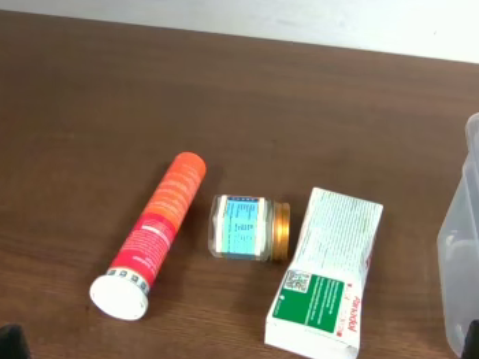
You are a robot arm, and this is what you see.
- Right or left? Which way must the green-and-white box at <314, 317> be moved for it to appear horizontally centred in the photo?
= left
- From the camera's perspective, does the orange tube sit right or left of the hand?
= left
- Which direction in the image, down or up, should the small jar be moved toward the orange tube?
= down
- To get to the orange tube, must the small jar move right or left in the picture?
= left
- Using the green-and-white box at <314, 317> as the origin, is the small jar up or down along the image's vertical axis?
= up
